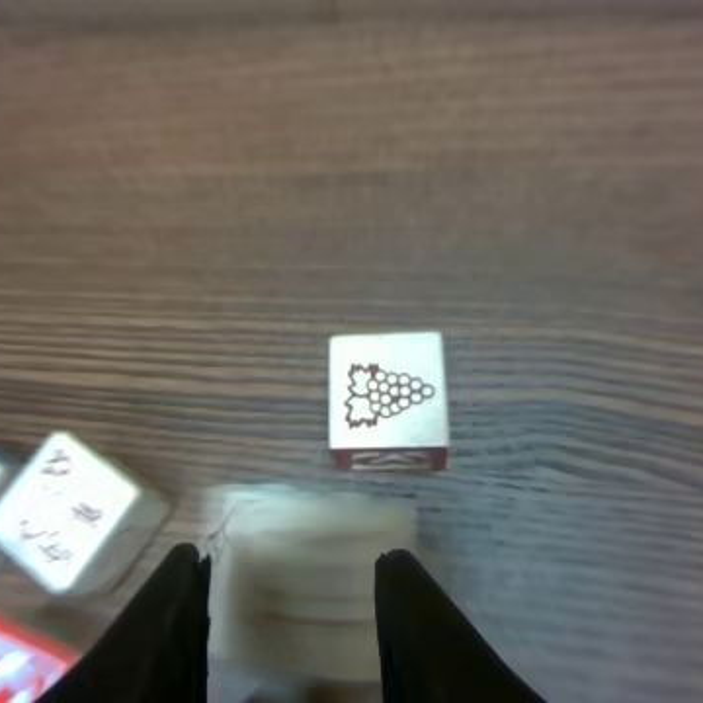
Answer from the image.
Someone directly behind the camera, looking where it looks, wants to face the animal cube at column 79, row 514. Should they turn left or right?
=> Left.
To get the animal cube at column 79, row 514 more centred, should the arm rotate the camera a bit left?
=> Yes.
